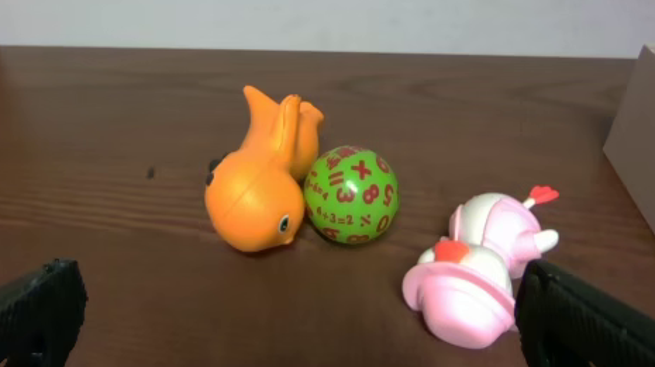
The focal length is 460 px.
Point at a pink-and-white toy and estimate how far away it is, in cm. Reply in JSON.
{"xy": [479, 263], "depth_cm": 24.8}
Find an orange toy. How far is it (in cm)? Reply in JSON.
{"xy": [254, 186], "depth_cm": 29.8}
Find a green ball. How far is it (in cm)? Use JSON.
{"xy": [350, 196], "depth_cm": 29.5}
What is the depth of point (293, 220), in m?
0.31
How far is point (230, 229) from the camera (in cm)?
29.6
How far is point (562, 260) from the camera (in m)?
0.31
